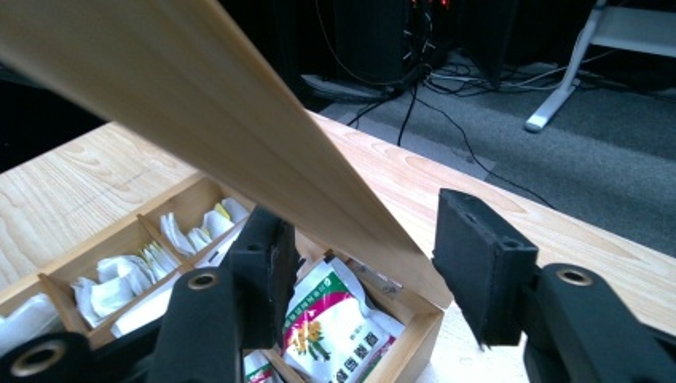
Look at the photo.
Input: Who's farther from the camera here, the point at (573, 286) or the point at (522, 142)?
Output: point at (522, 142)
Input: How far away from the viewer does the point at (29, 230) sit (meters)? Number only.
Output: 0.37
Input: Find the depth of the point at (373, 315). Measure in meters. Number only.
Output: 0.21
